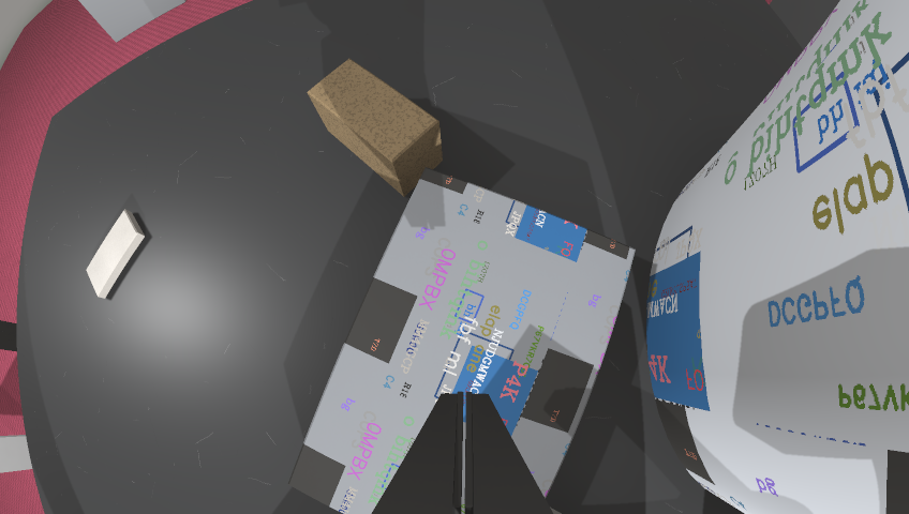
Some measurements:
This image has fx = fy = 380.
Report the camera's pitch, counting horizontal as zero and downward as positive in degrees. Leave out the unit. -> 76
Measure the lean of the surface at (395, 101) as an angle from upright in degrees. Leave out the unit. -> 90
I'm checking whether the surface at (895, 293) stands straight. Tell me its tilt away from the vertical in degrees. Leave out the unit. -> 4
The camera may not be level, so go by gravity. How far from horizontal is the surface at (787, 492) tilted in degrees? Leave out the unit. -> 86
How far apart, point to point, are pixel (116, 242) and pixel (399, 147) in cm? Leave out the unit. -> 18
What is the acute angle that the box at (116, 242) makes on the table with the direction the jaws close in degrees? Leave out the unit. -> 51
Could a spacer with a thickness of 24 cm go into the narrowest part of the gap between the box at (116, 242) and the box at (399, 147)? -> No
